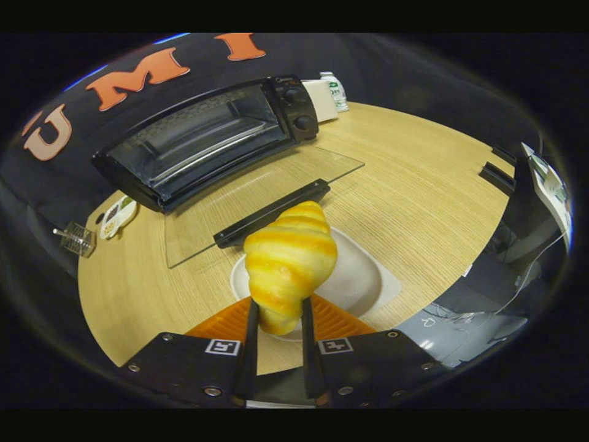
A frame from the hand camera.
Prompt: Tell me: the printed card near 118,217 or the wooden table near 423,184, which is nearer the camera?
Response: The wooden table is nearer the lens.

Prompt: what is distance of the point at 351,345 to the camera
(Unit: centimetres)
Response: Roughly 6.5 centimetres.

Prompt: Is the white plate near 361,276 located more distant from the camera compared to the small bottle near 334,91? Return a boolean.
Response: false

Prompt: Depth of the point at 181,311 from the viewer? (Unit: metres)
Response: It's roughly 0.197 metres from the lens.

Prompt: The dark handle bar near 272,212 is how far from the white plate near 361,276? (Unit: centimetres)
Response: Somewhere around 12.3 centimetres.

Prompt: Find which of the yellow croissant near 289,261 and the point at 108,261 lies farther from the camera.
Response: It's the point at 108,261.

